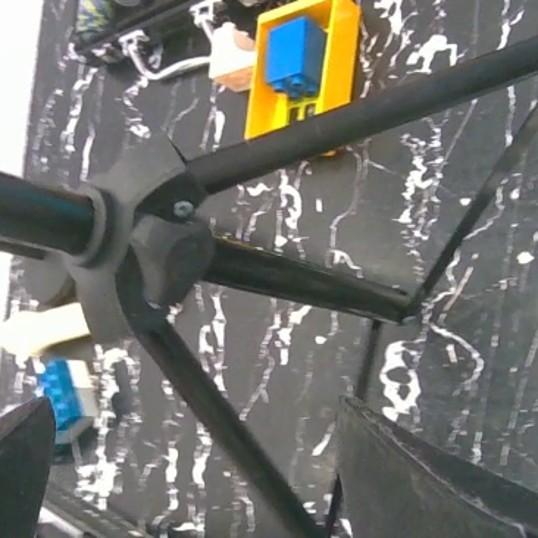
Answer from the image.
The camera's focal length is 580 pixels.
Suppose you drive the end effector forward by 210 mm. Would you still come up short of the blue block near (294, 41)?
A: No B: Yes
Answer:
B
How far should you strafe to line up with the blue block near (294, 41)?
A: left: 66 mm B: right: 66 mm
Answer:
B
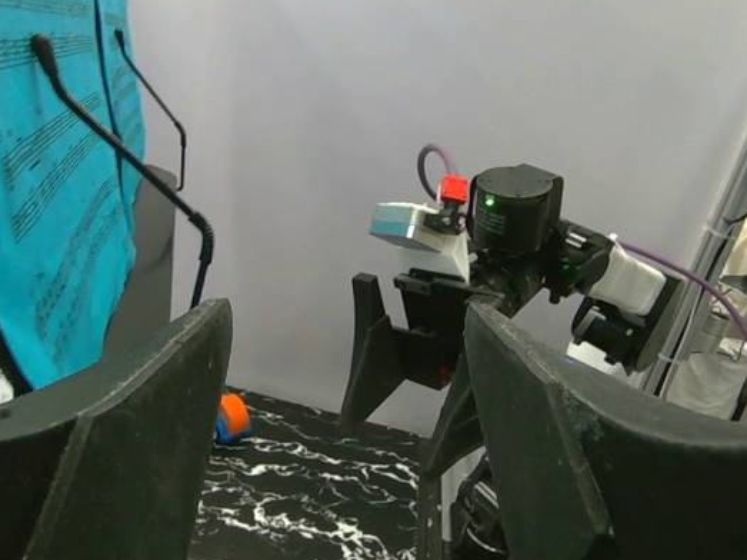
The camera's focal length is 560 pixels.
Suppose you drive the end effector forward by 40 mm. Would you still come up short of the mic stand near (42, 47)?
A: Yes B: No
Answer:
A
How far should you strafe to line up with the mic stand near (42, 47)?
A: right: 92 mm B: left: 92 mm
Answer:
B
